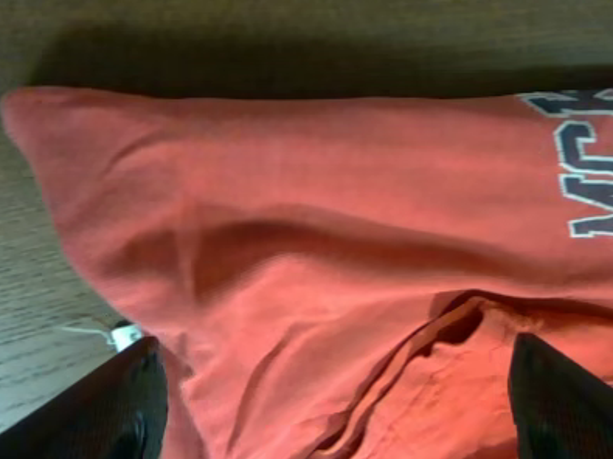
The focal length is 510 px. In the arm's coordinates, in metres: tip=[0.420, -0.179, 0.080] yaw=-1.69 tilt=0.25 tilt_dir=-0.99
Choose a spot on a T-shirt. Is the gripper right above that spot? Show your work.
T-shirt: pixel (334, 239)
Going straight down, the gripper lands at: (301, 236)
Offset right in the picture ≈ 0.011 m
Offset up in the picture ≈ -0.003 m
Picture right, in the arm's axes = (cos(yaw), sin(yaw)) = (cos(-1.69), sin(-1.69)) = (-0.119, -0.993)
Picture up, in the arm's axes = (-sin(yaw), cos(yaw)) = (0.993, -0.119)
Move = offset right × picture right + offset up × picture up = 0.011 × (-0.119, -0.993) + (-0.003) × (0.993, -0.119) = (-0.004, -0.011) m
Target = tip + move = (0.420, -0.179) + (-0.004, -0.011) = (0.416, -0.190) m
Length of the move = √((-0.004)² + (-0.011)²) = 0.012 m
Lined up (within 0.02 m)? 0.012 < 0.02, so yes
